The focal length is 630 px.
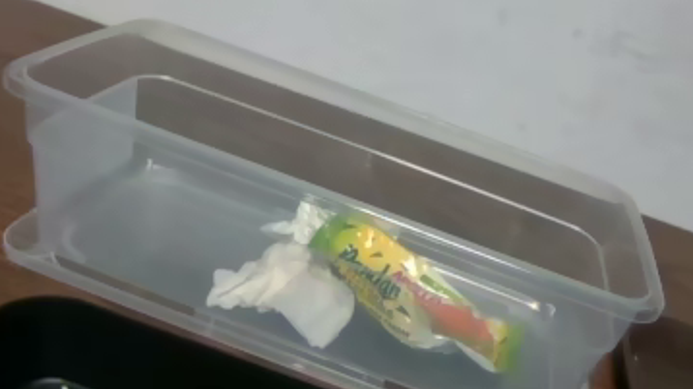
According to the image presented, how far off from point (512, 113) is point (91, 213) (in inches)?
15.40

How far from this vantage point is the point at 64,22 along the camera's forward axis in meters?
0.652

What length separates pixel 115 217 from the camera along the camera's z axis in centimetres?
33.8

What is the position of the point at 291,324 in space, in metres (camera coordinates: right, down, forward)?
(-0.027, 0.066, 0.320)

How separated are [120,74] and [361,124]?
14.7 centimetres

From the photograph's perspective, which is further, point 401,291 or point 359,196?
point 359,196

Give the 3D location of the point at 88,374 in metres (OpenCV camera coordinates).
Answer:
(-0.113, 0.079, 0.284)

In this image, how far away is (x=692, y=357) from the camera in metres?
0.407

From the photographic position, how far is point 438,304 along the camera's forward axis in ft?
0.954

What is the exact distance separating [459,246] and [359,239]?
0.157 ft

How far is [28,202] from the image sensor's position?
15.74 inches

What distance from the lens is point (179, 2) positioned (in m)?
0.636

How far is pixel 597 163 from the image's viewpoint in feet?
1.927

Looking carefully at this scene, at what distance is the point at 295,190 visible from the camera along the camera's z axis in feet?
0.937

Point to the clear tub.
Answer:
(227, 134)

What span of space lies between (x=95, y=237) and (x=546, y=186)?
0.850ft

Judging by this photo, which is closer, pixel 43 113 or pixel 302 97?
pixel 43 113

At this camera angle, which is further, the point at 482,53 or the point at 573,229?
the point at 482,53
